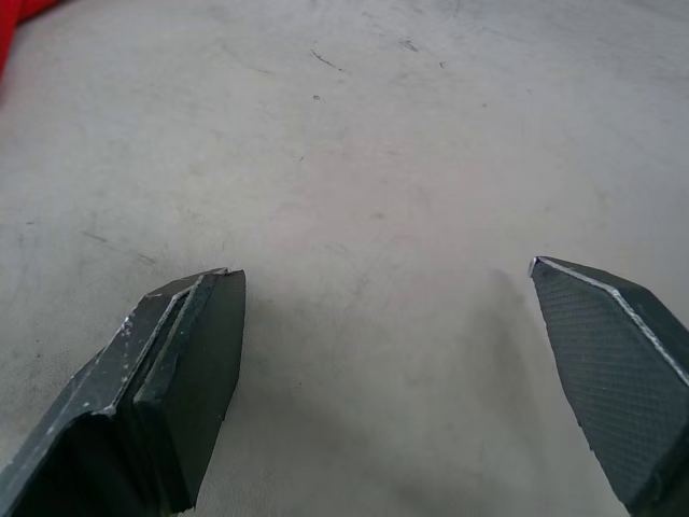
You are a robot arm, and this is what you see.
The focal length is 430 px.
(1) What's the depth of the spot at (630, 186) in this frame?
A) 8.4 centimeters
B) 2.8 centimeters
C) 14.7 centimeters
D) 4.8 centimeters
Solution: C) 14.7 centimeters
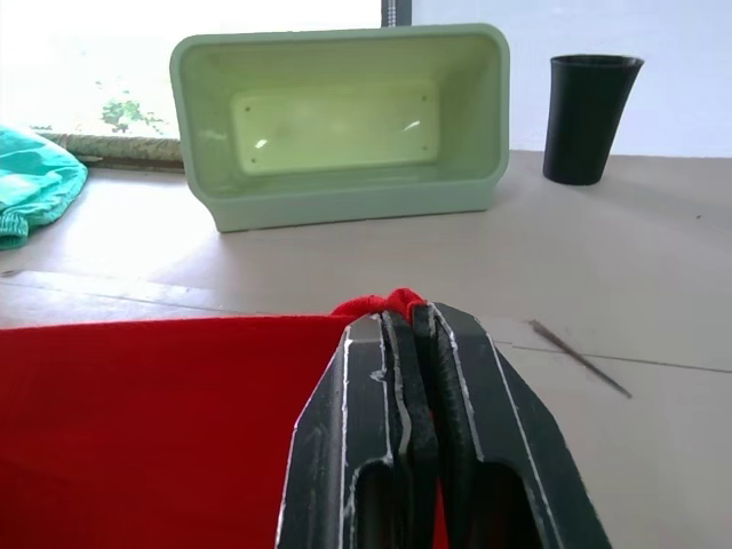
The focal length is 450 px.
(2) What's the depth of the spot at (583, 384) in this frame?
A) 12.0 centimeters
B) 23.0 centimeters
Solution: B) 23.0 centimeters
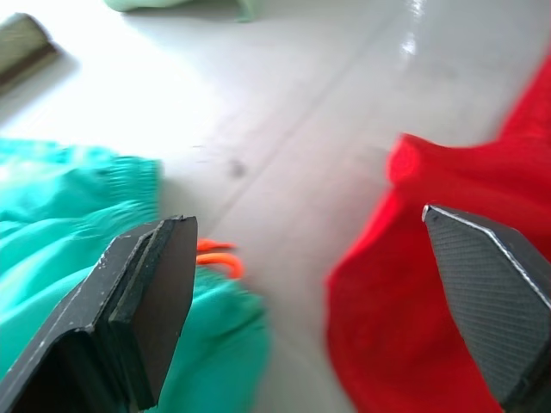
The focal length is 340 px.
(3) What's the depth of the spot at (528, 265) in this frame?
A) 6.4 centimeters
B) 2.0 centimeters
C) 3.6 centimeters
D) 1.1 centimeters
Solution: A) 6.4 centimeters
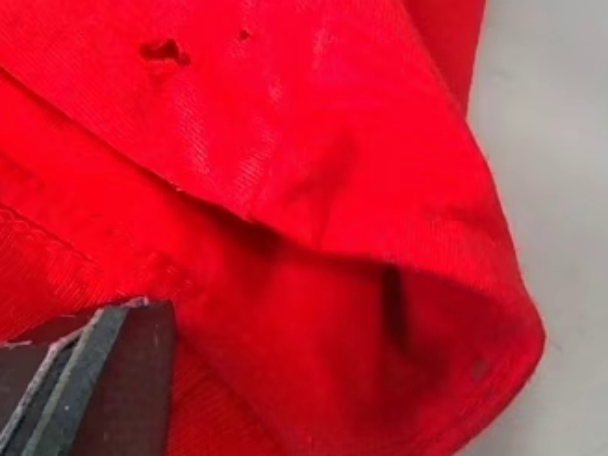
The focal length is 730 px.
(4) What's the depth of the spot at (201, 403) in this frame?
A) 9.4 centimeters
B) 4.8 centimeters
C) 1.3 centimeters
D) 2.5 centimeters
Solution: A) 9.4 centimeters
